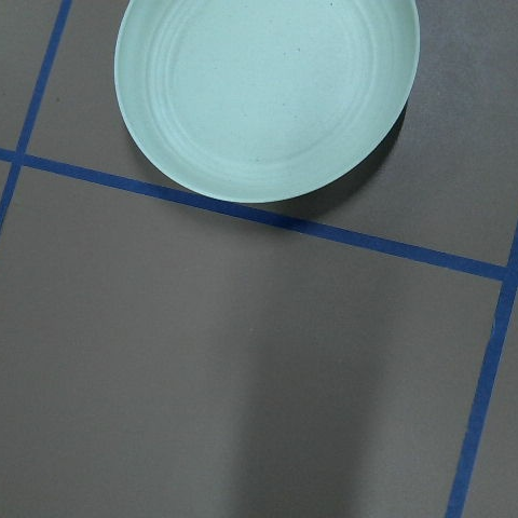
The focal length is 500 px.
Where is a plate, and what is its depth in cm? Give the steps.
Pixel: (255, 99)
Opposite edges: (119, 101), (405, 101)
Size in pixels = 405 - 119 = 286 px
Physical size ~ 21.3 cm
Distance from the camera = focal length * physical size / size in pixels = 500 * 21.3 / 286 = 37.2 cm
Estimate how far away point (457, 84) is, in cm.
36.2
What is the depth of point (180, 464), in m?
0.38
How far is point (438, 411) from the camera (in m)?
0.34
